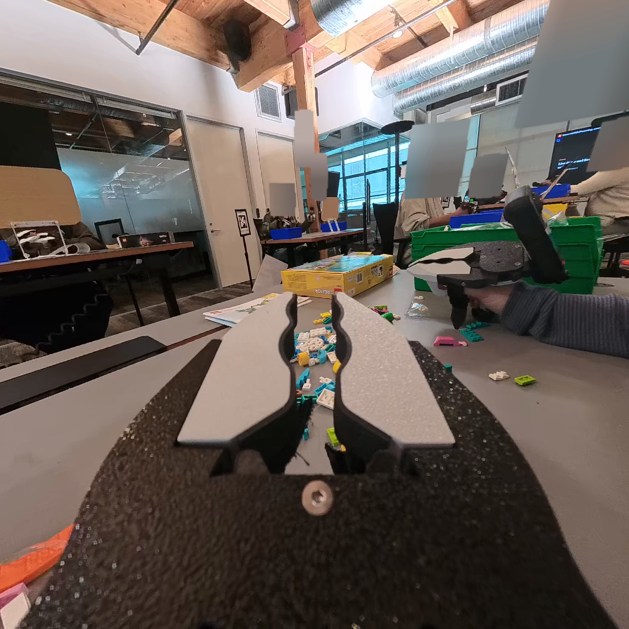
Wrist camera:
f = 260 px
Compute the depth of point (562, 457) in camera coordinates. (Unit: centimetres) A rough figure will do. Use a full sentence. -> From the lens, point (562, 457) is about 18 centimetres away.
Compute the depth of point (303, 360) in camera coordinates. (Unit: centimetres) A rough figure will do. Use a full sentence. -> Seen from the camera, point (303, 360) lies at a depth of 32 centimetres.
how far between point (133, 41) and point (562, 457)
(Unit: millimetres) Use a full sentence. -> The distance separating point (133, 41) and point (562, 457) is roughly 4797 millimetres.
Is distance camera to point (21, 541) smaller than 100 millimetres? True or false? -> false
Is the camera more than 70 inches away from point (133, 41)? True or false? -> true
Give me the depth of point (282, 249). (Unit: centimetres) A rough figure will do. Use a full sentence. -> The z-distance from the camera to point (282, 249) is 308 centimetres.
